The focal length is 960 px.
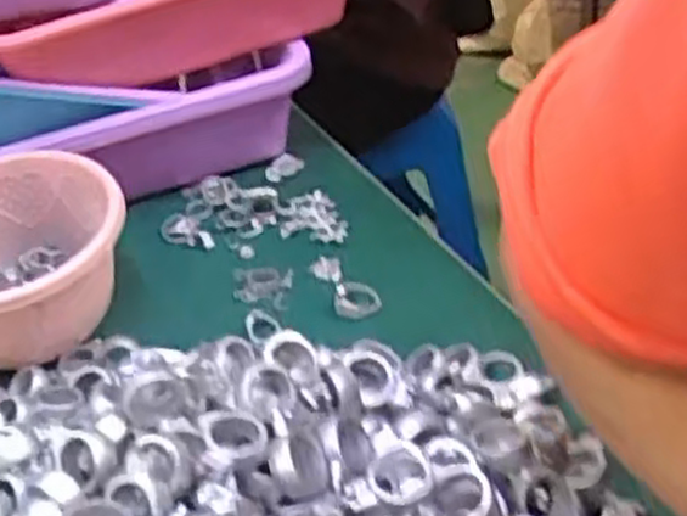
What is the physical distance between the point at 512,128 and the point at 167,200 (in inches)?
16.49

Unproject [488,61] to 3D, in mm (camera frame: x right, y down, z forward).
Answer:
(289, -396, 1945)

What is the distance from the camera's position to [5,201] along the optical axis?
639 millimetres

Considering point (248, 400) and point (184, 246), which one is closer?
point (248, 400)

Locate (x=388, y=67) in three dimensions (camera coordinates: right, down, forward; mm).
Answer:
(51, -218, 1095)

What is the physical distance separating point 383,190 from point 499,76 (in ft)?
4.34

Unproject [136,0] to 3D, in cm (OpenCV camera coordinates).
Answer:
(-13.3, -16.6, 59.9)

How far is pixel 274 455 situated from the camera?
382 millimetres

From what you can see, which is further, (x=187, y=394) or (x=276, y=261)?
(x=276, y=261)

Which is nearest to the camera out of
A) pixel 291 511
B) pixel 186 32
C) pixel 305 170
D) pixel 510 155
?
pixel 510 155

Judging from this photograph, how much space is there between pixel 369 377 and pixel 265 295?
7.10 inches

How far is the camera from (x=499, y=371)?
0.55m

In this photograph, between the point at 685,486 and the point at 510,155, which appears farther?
the point at 685,486

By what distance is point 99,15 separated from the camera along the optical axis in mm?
597

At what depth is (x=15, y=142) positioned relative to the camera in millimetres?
633

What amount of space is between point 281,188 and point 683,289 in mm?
425

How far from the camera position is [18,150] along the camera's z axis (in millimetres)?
630

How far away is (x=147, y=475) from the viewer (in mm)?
359

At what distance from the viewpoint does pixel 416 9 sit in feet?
3.20

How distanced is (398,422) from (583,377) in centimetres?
8.8

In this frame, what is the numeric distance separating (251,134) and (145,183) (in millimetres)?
87

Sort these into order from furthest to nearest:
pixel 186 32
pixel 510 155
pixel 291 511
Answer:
pixel 186 32
pixel 291 511
pixel 510 155

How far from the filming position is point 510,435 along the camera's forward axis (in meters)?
0.45
